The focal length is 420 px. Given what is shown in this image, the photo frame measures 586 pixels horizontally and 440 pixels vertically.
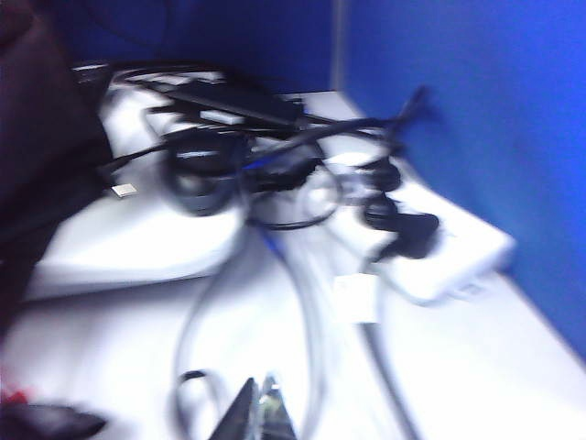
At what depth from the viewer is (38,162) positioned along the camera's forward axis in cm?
22.5

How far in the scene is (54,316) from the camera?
0.280m

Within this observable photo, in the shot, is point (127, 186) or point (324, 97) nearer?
point (127, 186)

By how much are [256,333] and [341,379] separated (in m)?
0.062

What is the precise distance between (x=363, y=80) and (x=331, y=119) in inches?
2.67

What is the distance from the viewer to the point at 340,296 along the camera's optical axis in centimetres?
29.4

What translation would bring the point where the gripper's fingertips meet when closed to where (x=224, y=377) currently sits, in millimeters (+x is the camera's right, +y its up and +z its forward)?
(-34, -55, 147)

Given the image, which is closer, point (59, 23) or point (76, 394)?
point (76, 394)

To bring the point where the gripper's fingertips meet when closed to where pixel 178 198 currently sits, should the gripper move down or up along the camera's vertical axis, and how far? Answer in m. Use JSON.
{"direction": "up", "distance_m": 0.050}

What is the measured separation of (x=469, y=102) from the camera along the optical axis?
336mm

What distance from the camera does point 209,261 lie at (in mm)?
259

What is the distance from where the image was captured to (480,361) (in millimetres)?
250

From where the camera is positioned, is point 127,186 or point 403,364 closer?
point 403,364

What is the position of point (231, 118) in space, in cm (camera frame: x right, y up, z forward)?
(-6.5, 9.7, 40.4)

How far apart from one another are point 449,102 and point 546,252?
15.7 centimetres

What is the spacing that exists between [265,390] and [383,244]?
0.121 m

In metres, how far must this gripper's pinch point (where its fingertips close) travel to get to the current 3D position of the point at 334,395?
0.152

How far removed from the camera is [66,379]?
241 millimetres

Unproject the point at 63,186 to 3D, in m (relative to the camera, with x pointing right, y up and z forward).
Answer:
(-0.149, 0.020, 0.267)

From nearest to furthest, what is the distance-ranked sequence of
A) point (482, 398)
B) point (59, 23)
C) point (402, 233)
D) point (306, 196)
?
point (482, 398) → point (402, 233) → point (306, 196) → point (59, 23)

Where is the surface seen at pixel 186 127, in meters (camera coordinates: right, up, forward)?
(-0.111, 0.090, 0.413)

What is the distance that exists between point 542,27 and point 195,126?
0.982ft

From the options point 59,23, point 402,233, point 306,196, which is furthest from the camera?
point 59,23

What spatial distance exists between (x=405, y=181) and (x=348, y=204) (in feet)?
0.217

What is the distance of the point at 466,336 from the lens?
0.266 meters

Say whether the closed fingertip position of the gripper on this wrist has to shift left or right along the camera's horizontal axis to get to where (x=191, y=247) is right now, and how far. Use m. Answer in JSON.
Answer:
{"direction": "left", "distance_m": 0.057}

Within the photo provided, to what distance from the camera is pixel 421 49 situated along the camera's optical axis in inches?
15.79
